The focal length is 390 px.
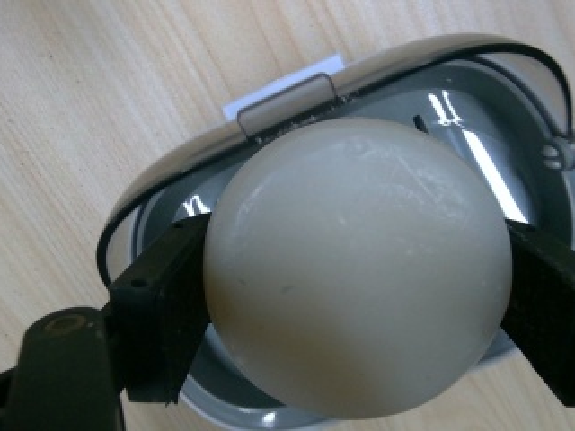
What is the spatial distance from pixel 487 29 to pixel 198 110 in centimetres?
10.4

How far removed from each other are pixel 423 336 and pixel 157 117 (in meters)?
0.114

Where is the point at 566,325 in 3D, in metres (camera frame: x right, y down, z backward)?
(0.051, 0.020, -0.068)

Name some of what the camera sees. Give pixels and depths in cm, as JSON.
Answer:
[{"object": "white ball", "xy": [356, 270], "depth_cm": 7.5}, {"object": "grey container", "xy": [509, 169], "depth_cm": 13.5}]

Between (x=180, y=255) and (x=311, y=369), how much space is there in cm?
3.6

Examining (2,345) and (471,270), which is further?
(2,345)

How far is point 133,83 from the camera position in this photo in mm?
138

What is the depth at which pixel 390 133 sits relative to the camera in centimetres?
7.5

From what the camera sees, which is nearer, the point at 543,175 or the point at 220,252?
the point at 220,252

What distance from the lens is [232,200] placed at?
0.079m

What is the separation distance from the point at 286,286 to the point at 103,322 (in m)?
0.033

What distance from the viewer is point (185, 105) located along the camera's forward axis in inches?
5.49

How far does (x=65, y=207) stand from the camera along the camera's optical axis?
5.95 inches

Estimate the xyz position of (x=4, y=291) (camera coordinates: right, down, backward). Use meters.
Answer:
(-0.112, 0.030, -0.162)

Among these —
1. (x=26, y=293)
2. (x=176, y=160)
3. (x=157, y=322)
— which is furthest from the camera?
(x=26, y=293)

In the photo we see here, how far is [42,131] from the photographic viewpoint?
0.144 meters

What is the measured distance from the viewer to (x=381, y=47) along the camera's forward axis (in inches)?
5.21

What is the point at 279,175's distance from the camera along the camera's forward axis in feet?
0.245
